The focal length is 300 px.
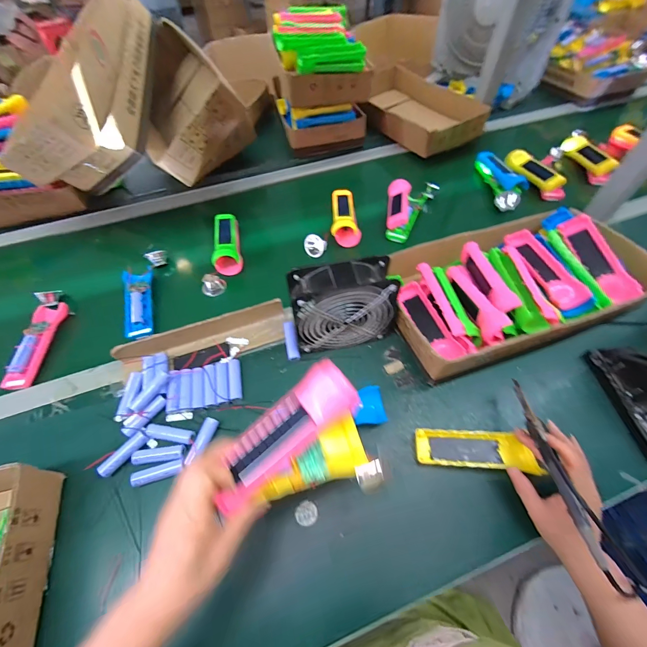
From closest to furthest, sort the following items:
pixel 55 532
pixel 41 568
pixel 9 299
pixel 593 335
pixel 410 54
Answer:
pixel 41 568, pixel 55 532, pixel 593 335, pixel 9 299, pixel 410 54

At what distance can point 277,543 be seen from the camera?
0.385m

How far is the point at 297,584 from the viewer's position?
36.7 cm

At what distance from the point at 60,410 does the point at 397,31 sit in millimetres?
2074

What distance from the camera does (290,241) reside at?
1001 millimetres

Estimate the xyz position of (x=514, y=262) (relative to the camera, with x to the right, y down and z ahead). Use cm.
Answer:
(31.2, -9.9, 48.9)

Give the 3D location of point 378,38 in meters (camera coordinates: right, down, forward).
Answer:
(0.291, -1.498, 1.579)

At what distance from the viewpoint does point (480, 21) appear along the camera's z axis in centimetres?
90.2

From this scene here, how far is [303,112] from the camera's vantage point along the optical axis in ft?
2.479

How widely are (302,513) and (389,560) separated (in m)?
0.125

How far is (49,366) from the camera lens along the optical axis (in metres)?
0.542

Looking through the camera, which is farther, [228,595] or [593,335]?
[593,335]

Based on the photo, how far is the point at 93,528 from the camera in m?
0.406

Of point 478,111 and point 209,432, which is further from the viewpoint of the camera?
point 478,111

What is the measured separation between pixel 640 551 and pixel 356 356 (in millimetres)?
969

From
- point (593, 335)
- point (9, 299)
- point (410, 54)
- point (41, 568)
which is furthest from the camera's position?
point (410, 54)

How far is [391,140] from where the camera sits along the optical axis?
0.894 meters

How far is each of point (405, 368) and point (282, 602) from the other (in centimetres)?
34.1

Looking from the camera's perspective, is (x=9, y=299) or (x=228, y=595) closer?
(x=228, y=595)

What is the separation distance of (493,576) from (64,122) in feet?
4.742

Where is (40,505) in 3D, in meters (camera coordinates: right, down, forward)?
(-0.341, 0.219, 0.362)

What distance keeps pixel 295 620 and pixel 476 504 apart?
25.5 centimetres

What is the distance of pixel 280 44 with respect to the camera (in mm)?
668
